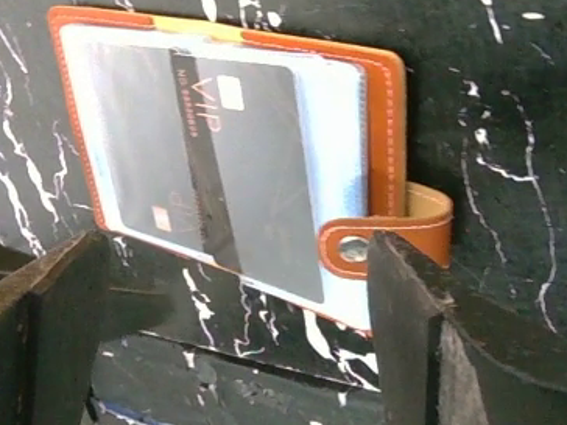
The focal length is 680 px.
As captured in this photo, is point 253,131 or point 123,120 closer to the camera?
point 253,131

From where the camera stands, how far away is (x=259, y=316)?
0.29 meters

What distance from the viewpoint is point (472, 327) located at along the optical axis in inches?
3.54

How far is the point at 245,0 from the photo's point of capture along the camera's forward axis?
212mm

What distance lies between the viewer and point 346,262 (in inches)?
7.85

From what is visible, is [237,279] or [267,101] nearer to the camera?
[267,101]

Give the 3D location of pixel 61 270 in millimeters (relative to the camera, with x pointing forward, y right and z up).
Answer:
(115, -38, -10)

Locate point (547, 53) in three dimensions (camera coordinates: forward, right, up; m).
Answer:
(0.164, 0.065, 0.039)

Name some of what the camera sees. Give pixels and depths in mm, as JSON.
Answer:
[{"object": "card holder", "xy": [327, 133], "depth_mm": 205}]

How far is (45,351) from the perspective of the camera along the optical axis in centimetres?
10.3

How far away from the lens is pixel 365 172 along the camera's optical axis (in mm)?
202

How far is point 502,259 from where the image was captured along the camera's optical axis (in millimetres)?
201

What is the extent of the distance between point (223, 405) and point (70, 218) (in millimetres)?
122

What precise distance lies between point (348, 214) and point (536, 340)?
0.13m

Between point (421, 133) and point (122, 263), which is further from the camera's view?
point (122, 263)

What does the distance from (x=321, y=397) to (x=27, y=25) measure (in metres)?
0.20

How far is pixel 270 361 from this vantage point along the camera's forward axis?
0.30 meters

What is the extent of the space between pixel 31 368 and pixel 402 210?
0.426 ft
